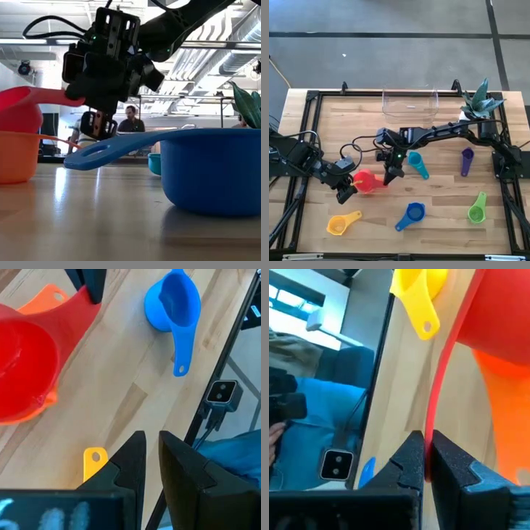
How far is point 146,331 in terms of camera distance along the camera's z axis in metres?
0.342

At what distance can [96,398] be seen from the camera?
0.976ft

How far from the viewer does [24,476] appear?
0.823ft

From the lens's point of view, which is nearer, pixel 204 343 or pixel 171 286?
pixel 171 286

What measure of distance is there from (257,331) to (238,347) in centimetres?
37.3

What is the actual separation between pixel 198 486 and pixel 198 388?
35.7cm

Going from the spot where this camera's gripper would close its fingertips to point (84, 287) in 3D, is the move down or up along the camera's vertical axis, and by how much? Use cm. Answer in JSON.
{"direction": "up", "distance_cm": 10.6}

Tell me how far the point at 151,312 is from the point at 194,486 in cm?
29.7

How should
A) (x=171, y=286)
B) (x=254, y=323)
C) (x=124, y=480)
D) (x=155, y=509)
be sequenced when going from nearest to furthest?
(x=124, y=480)
(x=171, y=286)
(x=155, y=509)
(x=254, y=323)

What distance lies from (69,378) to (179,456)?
224 mm

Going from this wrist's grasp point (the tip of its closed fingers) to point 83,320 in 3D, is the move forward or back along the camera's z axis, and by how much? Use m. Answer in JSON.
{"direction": "forward", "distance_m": 0.081}

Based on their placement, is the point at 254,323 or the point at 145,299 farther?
the point at 254,323

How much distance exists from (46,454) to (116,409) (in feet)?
0.338

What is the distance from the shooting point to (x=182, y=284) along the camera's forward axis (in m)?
0.326

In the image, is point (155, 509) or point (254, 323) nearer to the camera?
point (155, 509)

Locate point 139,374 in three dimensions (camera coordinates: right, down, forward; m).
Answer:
(0.013, -0.035, 0.334)

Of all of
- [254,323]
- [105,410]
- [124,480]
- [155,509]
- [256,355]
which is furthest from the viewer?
[256,355]

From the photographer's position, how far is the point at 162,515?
355 millimetres

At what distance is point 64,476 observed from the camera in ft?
0.902

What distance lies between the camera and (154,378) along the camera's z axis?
13.74 inches

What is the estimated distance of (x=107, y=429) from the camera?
0.306m

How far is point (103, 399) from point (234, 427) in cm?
185.2

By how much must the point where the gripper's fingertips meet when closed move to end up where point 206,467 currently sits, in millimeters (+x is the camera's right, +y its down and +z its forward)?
(11, 0, -40)

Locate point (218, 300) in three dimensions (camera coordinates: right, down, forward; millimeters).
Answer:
(164, -184, 434)

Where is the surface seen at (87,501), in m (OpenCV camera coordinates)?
(-0.006, 0.015, 0.035)

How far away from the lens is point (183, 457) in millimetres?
77

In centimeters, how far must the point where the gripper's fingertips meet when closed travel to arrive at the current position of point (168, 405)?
26.0
